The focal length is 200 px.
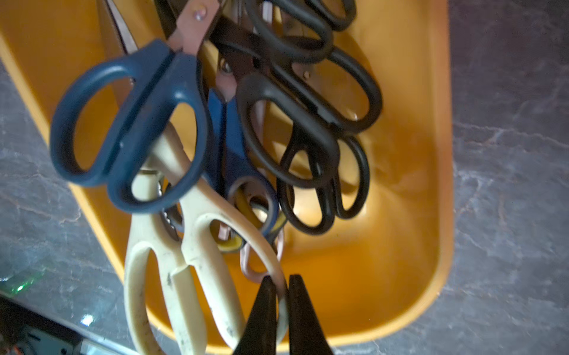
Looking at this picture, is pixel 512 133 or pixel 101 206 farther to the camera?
pixel 512 133

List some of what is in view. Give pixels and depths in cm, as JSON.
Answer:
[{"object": "black-handled pairs", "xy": [308, 107], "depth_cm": 10.1}, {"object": "cream shears", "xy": [197, 261], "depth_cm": 9.2}, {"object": "storage box", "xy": [443, 215], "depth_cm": 8.1}]

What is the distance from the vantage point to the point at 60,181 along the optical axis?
0.168 meters

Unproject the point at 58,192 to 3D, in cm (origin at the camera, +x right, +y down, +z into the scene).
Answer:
(-19.2, 1.5, 17.2)

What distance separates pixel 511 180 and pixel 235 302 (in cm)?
19.4

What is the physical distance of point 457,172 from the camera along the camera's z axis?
5.51 inches

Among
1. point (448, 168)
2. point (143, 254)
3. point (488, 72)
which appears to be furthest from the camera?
point (488, 72)

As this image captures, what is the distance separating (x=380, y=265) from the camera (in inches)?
4.88

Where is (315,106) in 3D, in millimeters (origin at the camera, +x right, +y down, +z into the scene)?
(17, -32, 99)

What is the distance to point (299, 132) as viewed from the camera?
4.38 inches

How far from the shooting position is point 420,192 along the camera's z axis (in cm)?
8.9

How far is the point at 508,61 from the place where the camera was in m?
0.120

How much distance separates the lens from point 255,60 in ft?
0.341

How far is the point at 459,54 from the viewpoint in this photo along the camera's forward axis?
0.121 metres

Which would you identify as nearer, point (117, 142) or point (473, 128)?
point (117, 142)

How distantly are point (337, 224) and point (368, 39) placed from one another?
0.115 meters

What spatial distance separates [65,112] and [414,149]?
15.1 cm

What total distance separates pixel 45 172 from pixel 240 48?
0.649 ft
